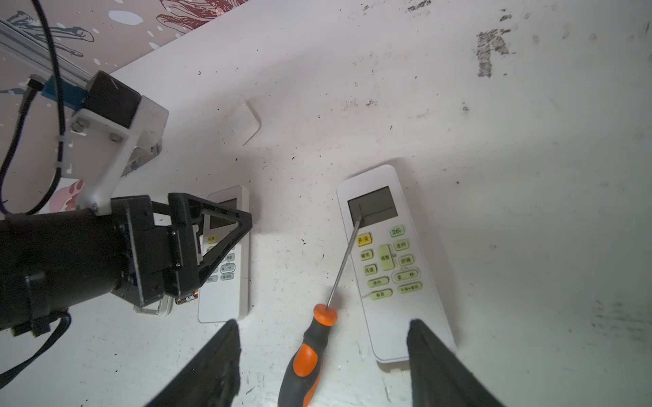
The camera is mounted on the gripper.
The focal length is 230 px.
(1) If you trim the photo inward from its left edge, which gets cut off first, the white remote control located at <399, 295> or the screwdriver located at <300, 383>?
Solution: the screwdriver
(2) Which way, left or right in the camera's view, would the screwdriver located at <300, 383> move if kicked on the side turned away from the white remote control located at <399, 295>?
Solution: right
